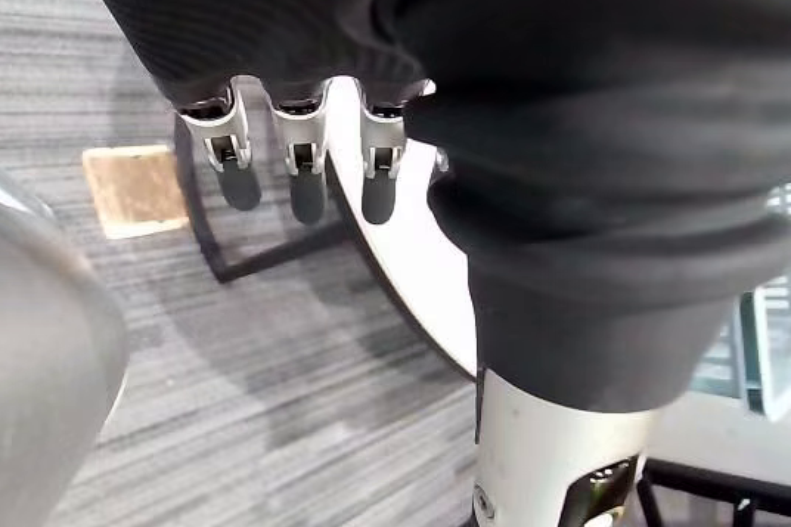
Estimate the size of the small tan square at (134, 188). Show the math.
Actual size: about 10.3 cm
Edge pixels: (125, 146), (144, 234)
Size in pixels = sqrt((144 - 125)^2 + (234 - 146)^2) = 90 px
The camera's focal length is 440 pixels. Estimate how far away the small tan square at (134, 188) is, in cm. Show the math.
Distance = focal length * actual size / size in pixels = 440 * 10.3 / 90 = 50.4 cm
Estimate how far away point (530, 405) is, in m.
0.072
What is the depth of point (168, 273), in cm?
52.9
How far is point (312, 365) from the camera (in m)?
0.611
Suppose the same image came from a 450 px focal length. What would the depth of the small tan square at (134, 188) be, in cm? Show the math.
Distance = focal length * actual size / size in pixels = 450 * 10.3 / 90 = 51.5 cm
